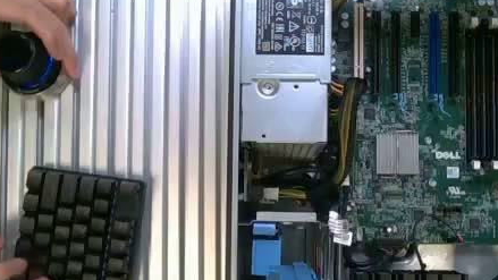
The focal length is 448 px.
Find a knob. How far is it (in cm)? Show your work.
Pixel: (26, 60)
Endpoints: (1, 77), (41, 42)
Apparent span = √((41 - 1)² + (77 - 42)²) = 53 px
Physical span ≈ 5.2 cm
Distance from the camera = focal length · physical span / apparent span = 448 · 5.2 / 53 = 44.0 cm
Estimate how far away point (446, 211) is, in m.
0.459
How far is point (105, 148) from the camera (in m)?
0.491
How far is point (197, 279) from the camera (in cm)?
48.8
